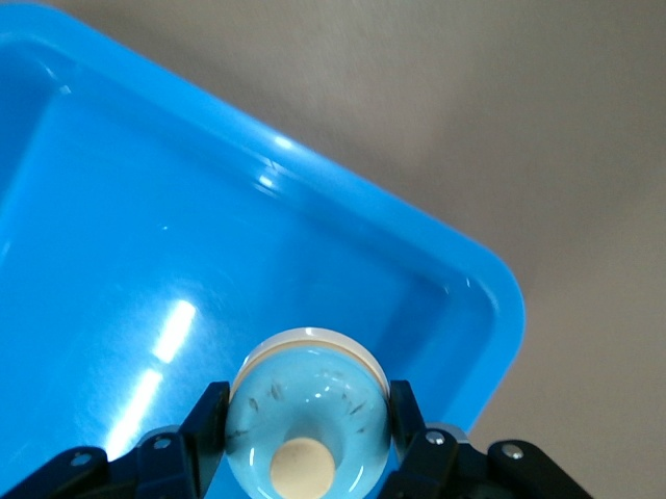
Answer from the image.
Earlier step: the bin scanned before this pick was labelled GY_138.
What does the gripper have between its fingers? A rounded light-blue object with a cream spot and pale rim
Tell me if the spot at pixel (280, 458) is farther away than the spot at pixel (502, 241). no
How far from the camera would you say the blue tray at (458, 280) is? About 17.9 centimeters.
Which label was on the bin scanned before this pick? GY_138
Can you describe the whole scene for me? A black gripper reaches in from the bottom of the view with a rounded, glossy light-blue object between its fingers. Behind it is a shiny bright blue plastic tray with rounded corners and bright reflections. The tray rests on a plain beige-grey surface.
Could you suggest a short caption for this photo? Gripper with a rounded object over a tray
